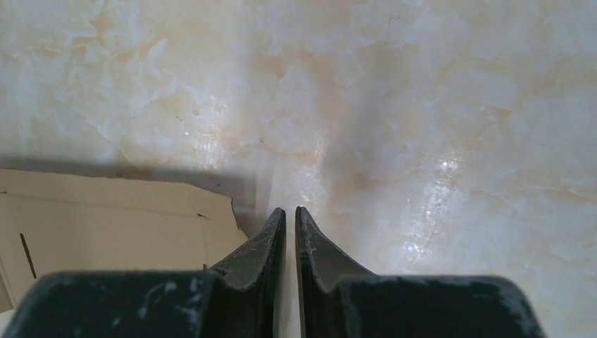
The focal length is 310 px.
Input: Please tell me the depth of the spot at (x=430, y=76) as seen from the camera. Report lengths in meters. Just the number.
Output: 0.160
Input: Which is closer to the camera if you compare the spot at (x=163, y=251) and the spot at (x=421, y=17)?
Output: spot at (x=421, y=17)
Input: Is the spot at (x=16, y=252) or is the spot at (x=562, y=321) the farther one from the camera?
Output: spot at (x=16, y=252)
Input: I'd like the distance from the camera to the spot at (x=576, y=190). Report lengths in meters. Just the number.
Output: 0.156
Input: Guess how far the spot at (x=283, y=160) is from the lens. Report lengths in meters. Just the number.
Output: 0.195
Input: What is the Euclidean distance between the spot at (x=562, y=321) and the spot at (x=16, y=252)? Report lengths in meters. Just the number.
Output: 0.435
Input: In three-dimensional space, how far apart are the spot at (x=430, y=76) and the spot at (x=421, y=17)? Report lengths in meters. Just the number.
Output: 0.030
